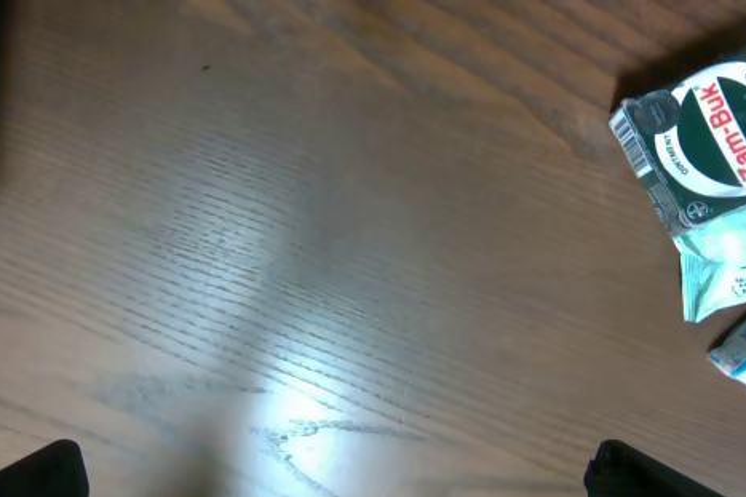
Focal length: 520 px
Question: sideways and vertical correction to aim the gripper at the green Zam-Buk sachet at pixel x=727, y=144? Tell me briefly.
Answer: You'd go 165 mm to the right and 32 mm up.

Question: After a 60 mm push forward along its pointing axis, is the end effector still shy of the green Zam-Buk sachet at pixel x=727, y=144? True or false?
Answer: True.

